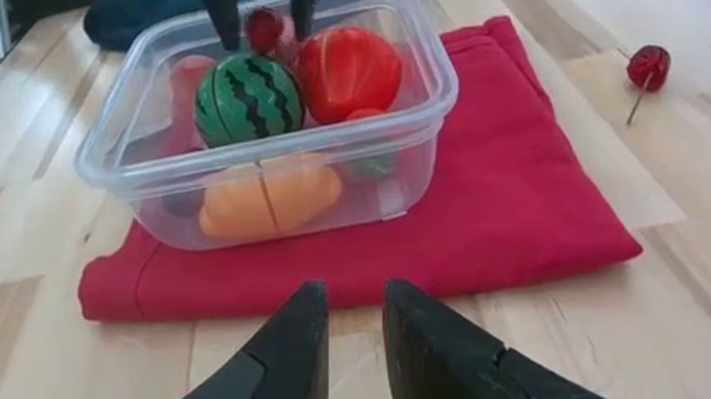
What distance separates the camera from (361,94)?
30.0 cm

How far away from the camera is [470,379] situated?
0.218 ft

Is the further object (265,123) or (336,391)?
(265,123)

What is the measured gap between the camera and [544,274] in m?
0.228

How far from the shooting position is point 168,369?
0.745ft

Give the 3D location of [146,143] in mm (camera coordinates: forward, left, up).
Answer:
(287, 114, 31)

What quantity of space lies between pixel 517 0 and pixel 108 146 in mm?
329

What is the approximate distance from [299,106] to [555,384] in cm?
24.2

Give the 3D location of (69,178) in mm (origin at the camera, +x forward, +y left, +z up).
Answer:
(355, 197, 14)

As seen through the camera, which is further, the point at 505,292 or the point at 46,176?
the point at 46,176

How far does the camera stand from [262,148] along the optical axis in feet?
0.701

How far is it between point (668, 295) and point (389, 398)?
0.375 feet

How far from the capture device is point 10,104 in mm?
464

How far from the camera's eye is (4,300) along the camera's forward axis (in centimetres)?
27.4

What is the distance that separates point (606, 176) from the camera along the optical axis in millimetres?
275

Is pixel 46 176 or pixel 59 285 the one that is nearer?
pixel 59 285

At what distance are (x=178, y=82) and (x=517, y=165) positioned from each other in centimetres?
20.5

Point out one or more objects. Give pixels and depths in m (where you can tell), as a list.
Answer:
- clear tupperware (267, 119)
- red mat (502, 220): 0.244 m
